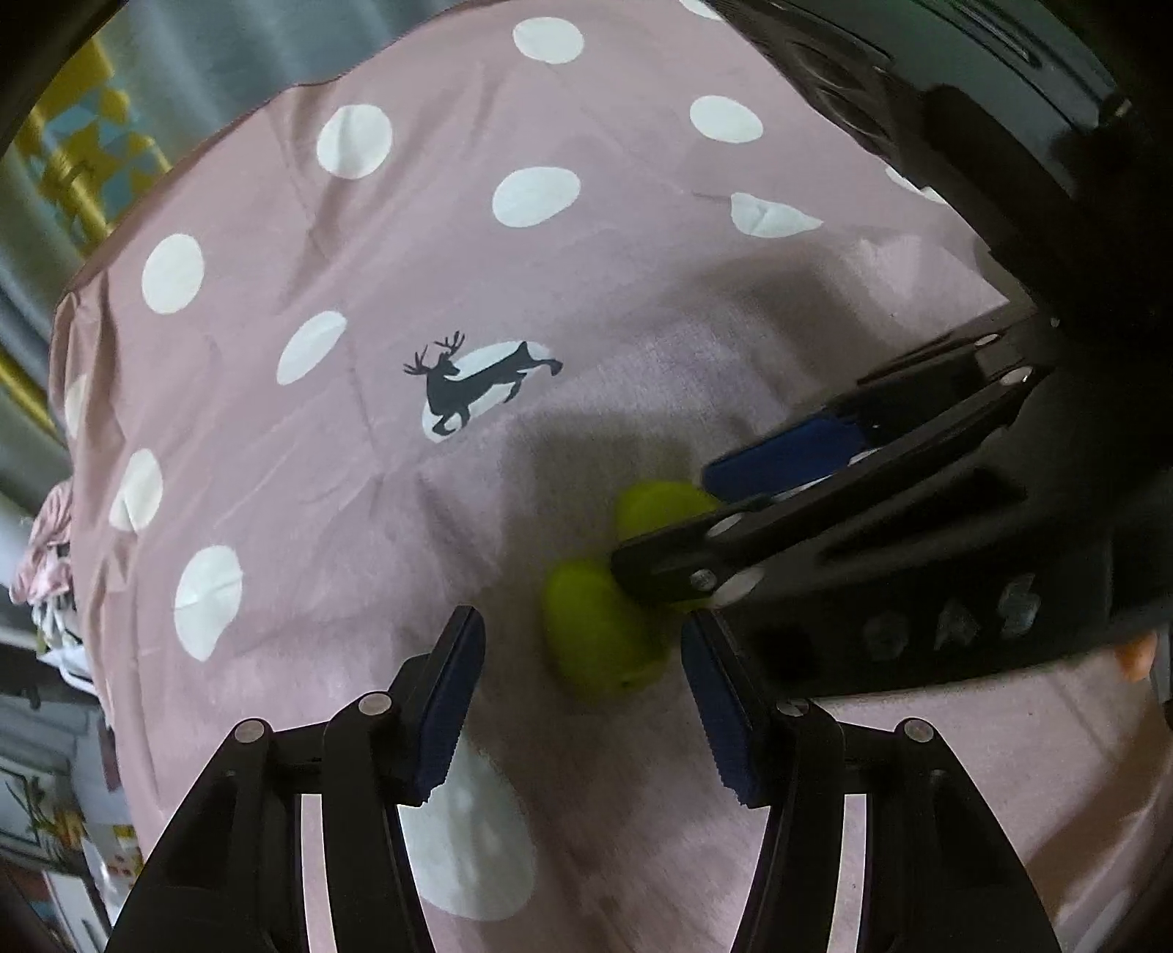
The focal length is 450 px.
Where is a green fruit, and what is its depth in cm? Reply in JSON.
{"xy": [605, 643], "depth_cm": 11.6}
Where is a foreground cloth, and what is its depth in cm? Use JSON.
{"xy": [368, 369], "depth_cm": 24.1}
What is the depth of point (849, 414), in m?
0.108
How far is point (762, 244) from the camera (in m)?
0.197
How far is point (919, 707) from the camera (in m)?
0.106
